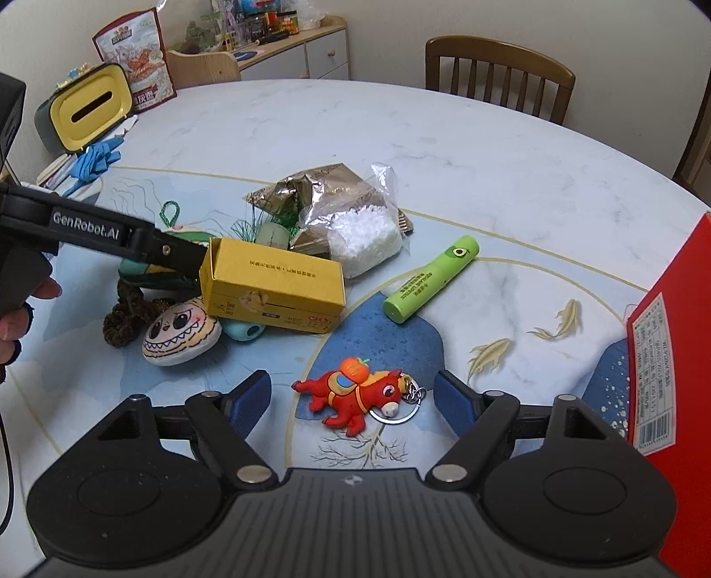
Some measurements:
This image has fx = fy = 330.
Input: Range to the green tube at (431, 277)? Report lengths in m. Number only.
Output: 0.197
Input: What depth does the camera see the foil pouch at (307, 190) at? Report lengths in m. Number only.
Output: 0.210
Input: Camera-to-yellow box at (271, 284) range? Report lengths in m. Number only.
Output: 0.161
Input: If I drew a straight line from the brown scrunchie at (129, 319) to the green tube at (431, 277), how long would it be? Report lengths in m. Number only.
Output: 0.205
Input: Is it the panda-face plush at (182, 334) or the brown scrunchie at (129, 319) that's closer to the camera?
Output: panda-face plush
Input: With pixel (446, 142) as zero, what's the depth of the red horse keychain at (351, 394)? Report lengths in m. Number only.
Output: -0.168
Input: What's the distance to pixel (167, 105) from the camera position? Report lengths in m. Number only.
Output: 0.519
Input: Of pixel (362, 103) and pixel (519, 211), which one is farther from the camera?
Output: pixel (362, 103)
